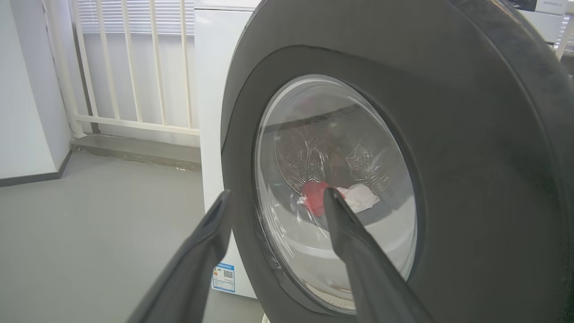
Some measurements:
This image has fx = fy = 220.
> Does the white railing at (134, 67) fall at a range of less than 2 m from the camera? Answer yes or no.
yes
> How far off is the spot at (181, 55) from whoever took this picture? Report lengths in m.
1.3
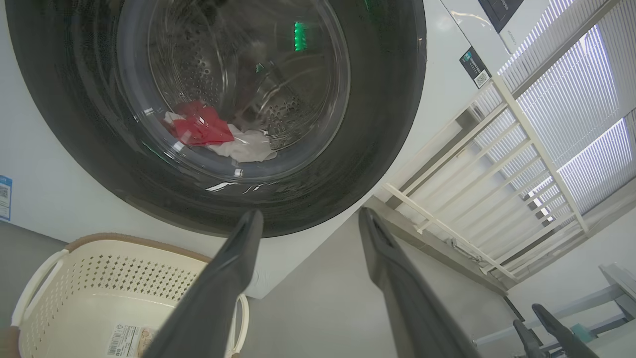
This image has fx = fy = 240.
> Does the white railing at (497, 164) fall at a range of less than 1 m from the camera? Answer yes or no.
no
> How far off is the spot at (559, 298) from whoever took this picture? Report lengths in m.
2.3
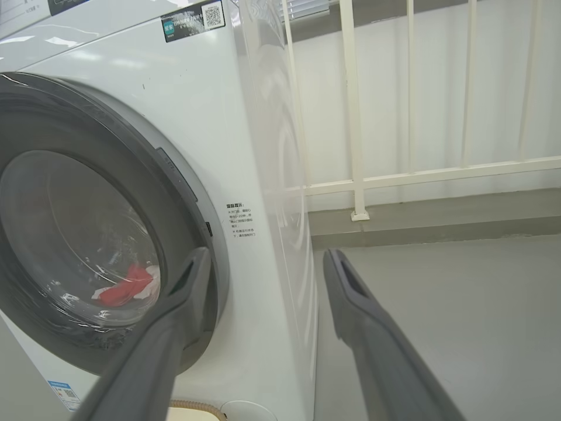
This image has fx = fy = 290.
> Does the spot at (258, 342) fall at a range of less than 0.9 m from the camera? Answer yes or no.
yes
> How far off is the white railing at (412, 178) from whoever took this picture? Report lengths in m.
1.2
